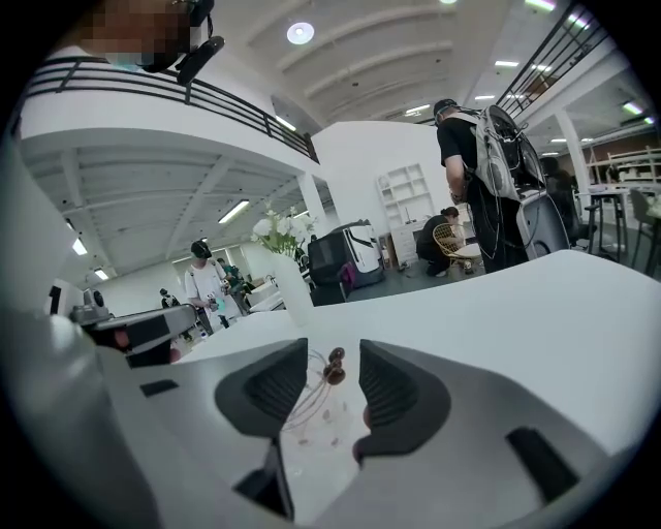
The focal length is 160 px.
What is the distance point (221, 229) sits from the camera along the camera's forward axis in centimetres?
478.9

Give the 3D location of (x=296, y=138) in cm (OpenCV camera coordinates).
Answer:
(-90.7, -317.5, 330.5)

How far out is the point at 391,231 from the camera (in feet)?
9.750

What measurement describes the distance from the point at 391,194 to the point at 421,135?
156.2cm

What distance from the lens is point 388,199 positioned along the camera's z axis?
3.175 metres

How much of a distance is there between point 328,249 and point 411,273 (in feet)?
5.306

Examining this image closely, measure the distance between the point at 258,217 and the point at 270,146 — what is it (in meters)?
3.636

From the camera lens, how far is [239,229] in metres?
5.490

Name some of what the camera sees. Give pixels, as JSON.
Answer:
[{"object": "cup", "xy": [307, 403]}, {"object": "spoon", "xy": [335, 365]}]

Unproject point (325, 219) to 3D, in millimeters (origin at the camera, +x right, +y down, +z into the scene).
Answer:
(-140, -919, 3187)

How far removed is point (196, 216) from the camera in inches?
120.50

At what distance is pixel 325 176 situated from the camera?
369.3 centimetres

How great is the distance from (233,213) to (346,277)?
10.926 ft

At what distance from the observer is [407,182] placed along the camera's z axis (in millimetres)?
2921

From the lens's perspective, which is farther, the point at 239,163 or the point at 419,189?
the point at 419,189

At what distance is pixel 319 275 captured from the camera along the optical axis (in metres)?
1.789

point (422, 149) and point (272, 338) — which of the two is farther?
point (422, 149)
